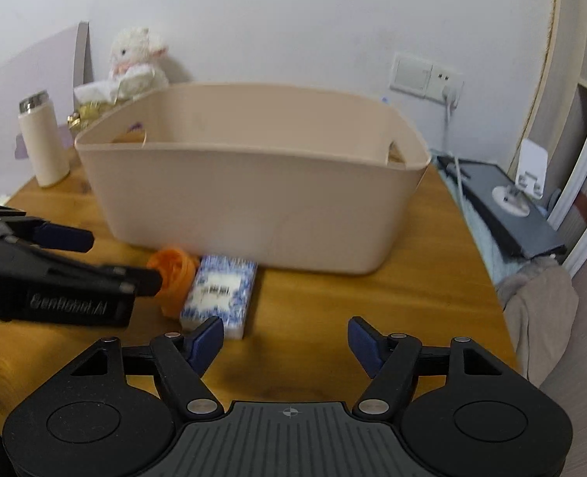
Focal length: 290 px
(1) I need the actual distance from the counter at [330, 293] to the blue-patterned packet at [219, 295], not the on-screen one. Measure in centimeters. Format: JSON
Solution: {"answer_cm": 9.4}
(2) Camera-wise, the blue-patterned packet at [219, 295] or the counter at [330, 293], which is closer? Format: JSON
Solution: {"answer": "blue-patterned packet"}
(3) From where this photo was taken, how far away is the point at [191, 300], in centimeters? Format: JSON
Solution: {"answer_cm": 20.0}
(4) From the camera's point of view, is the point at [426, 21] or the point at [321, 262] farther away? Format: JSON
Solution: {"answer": "point at [426, 21]"}
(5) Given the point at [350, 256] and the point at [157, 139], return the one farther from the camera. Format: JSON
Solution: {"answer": "point at [157, 139]"}
